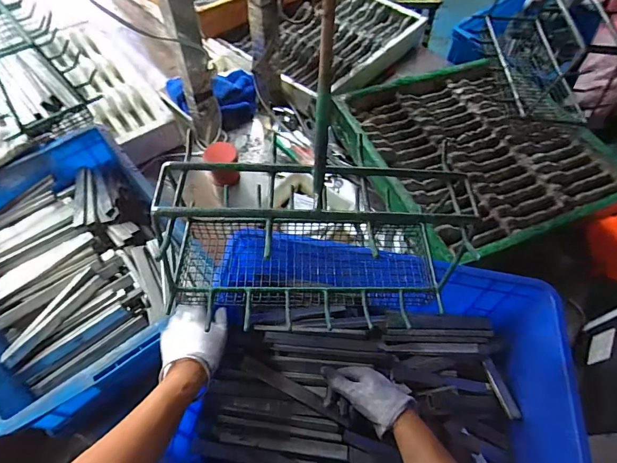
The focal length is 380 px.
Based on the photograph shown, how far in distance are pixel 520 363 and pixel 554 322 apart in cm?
10.0

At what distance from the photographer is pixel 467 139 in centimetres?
94.1

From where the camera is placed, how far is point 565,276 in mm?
794

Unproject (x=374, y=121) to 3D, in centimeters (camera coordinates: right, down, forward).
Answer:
(17.0, -28.3, 96.9)

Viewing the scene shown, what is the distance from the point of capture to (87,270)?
66.6 centimetres

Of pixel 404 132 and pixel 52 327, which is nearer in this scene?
pixel 52 327

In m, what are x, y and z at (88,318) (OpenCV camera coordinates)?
(-0.376, 0.149, 0.648)

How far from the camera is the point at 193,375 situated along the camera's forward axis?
0.452 meters

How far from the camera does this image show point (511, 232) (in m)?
0.775

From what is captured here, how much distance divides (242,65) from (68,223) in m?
0.632

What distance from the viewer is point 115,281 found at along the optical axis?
68.6 cm

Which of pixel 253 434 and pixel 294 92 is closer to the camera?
pixel 253 434

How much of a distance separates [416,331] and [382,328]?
6.0 cm

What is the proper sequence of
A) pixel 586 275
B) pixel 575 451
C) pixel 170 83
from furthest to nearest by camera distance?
pixel 170 83 → pixel 586 275 → pixel 575 451

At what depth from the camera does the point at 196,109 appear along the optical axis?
0.882 metres

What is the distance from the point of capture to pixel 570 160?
2.933 feet

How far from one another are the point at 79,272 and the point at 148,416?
0.376 meters

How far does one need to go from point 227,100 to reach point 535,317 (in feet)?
2.772

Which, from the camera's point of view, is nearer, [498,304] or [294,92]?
[498,304]

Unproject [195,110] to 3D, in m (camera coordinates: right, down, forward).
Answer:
(-0.267, -0.285, 0.891)

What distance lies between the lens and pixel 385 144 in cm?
88.2

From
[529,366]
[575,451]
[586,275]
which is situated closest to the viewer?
[575,451]

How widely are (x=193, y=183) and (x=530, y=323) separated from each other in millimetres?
756
